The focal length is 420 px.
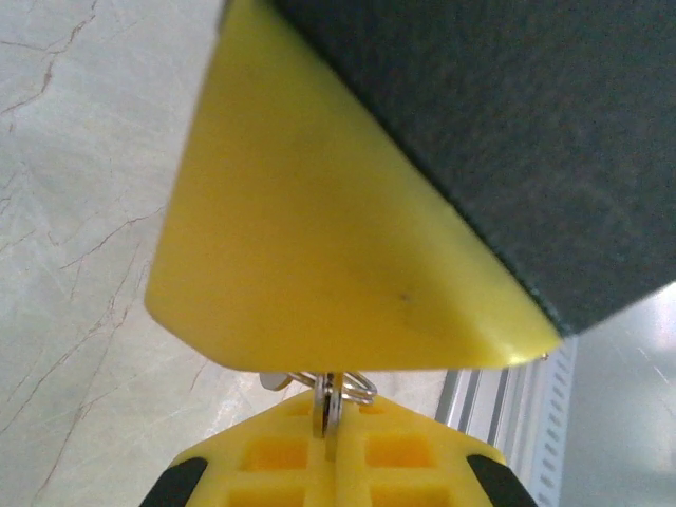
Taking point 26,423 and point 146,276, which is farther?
point 146,276

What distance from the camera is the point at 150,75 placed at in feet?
0.547

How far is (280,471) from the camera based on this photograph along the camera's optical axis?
5.9 centimetres

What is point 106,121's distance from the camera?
153mm

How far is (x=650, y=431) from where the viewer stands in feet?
1.351

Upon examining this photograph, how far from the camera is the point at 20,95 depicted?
0.138 metres

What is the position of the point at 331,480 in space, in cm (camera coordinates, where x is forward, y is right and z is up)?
(5.7, 0.0, -3.1)

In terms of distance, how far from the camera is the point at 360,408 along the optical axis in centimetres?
8.1

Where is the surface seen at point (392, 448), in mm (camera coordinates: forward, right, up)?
(71, 10, -33)

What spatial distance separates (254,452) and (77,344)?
0.096m

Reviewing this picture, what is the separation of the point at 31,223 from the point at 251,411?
0.341 ft

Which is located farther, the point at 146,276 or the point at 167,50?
the point at 167,50

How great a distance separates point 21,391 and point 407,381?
6.64 inches

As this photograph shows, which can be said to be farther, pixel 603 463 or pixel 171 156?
pixel 603 463

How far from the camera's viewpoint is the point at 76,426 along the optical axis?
0.428 ft

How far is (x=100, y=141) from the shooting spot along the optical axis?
0.495ft

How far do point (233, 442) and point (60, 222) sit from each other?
11.2cm

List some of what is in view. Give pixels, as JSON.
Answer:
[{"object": "thin key", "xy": [329, 399]}]
